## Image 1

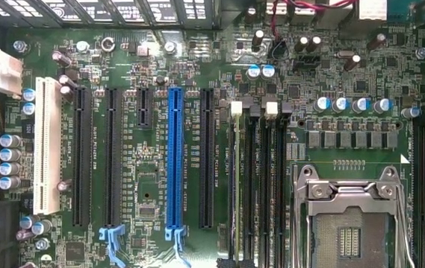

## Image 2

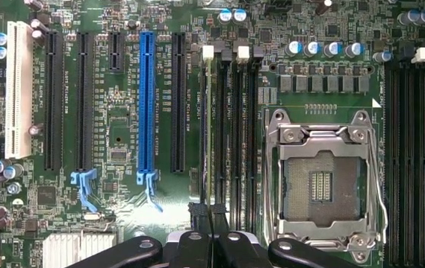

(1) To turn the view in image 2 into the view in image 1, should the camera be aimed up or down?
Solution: Up.
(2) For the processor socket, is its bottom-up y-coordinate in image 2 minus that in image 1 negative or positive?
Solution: Positive.
